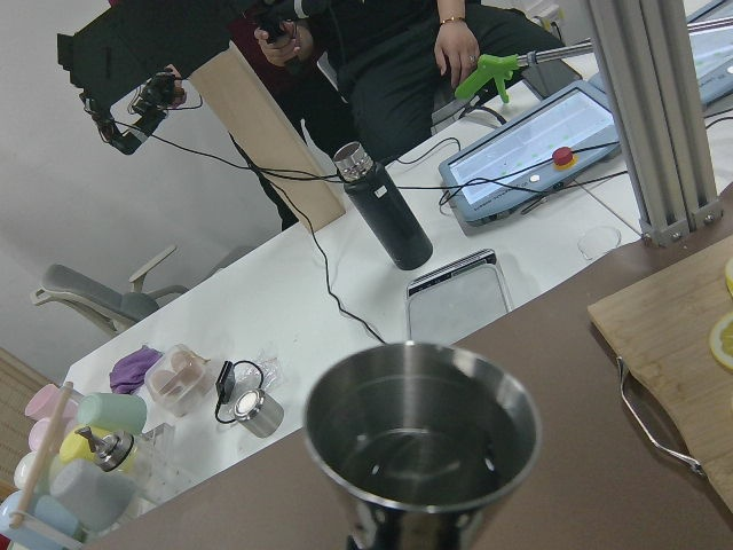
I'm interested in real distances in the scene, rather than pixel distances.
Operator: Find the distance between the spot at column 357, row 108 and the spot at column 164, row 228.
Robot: 149.8 cm
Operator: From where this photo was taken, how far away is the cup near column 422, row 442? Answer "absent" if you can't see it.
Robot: 23.7 cm
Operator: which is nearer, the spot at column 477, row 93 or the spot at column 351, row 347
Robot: the spot at column 351, row 347
